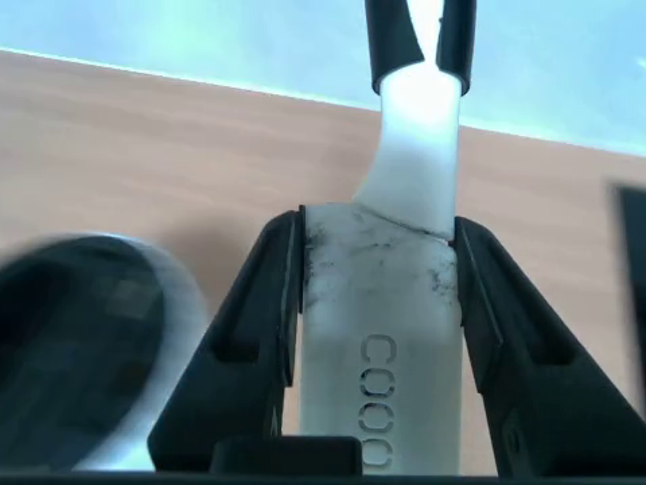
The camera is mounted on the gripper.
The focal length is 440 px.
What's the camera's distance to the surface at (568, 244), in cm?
55.3
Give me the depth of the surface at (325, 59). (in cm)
64.9
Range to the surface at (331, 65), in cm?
65.3
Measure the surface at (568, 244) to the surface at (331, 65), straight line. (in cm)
41.6
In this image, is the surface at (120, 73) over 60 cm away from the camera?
yep
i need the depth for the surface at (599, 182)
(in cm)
60.3
